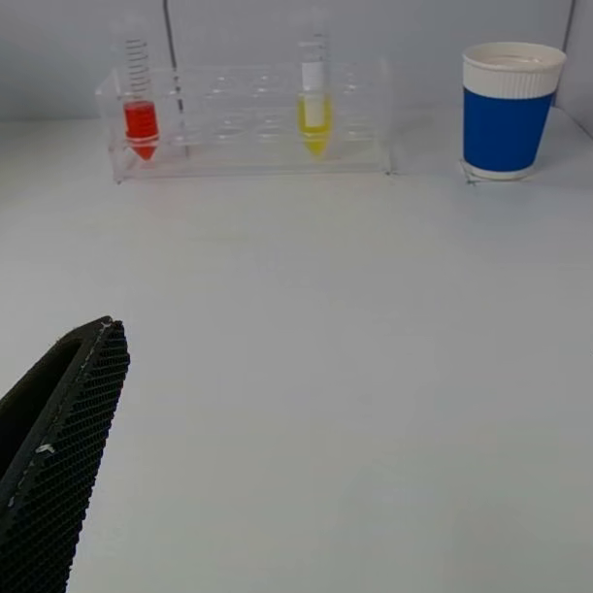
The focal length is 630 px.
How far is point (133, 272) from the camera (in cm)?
42.3
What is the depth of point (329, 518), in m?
0.263
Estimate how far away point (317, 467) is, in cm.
28.5
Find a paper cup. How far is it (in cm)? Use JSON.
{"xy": [510, 69], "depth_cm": 45.5}
